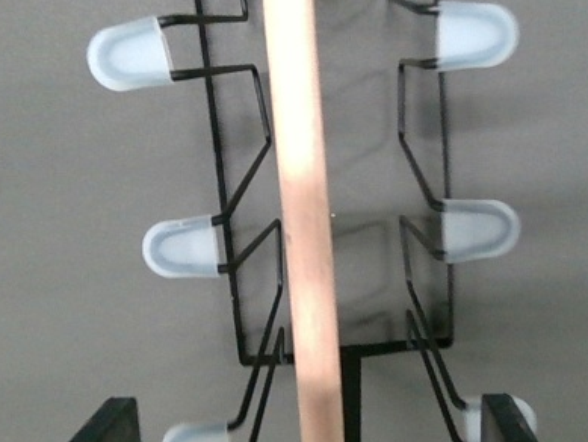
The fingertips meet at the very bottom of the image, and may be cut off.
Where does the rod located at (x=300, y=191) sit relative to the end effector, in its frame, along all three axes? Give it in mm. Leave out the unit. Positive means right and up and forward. -3, 68, 4
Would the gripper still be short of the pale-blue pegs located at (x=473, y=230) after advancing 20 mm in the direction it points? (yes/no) yes
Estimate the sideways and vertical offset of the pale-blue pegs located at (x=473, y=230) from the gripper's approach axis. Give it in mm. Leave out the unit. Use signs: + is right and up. 51, 53
